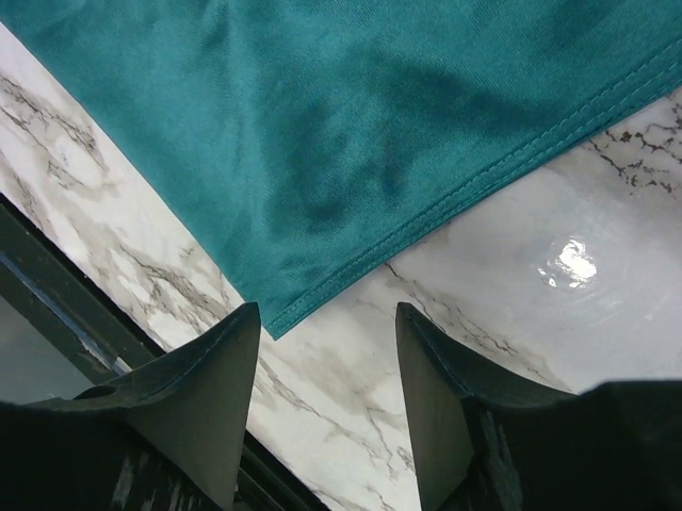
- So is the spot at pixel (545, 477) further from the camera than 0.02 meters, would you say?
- Yes.
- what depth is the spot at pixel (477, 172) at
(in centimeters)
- 13.4 centimeters.
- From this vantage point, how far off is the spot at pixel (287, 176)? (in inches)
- 6.5 inches.
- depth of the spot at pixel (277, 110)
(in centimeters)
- 15.4 centimeters.
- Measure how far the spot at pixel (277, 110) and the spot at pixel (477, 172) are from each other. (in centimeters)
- 7.5 centimeters.
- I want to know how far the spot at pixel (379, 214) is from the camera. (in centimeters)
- 15.8 centimeters.
